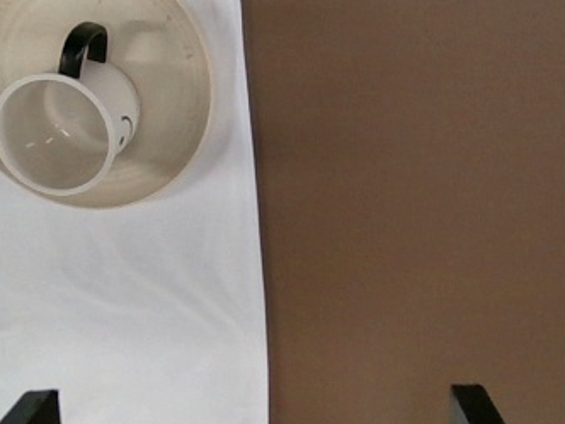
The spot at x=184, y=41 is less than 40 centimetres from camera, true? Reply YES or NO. NO
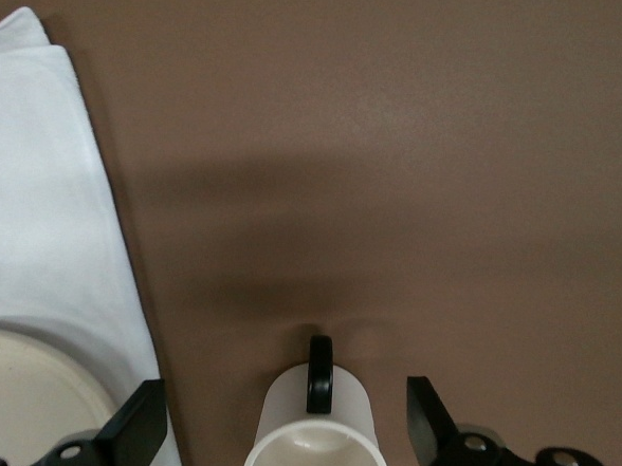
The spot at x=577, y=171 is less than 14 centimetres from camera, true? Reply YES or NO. NO
